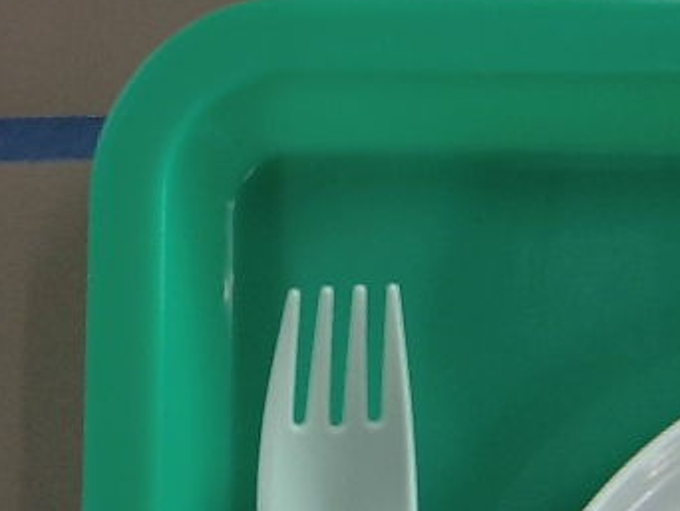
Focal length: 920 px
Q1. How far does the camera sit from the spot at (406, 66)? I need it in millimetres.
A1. 169 mm.

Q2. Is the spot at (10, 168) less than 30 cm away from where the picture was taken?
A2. Yes.

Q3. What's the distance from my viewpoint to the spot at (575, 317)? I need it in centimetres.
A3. 20.0 cm.

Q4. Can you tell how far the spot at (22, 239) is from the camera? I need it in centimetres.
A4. 19.8 cm.

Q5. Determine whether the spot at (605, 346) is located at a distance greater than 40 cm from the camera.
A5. No.

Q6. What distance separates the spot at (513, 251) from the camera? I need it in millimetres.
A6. 200 mm.

